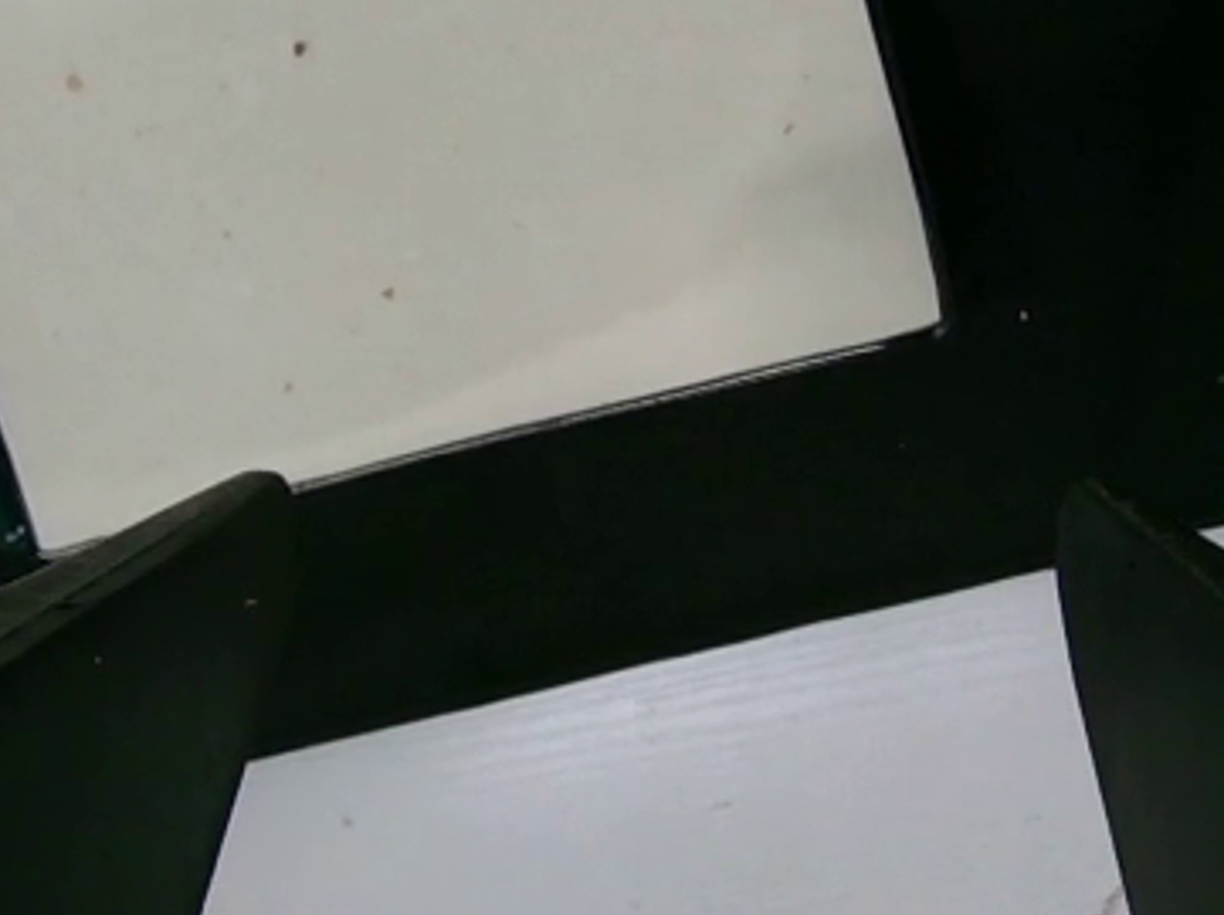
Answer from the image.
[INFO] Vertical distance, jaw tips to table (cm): 13
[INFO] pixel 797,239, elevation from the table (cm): 2
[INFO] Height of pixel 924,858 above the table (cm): 0
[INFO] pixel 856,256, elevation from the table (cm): 2
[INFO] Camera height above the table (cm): 26
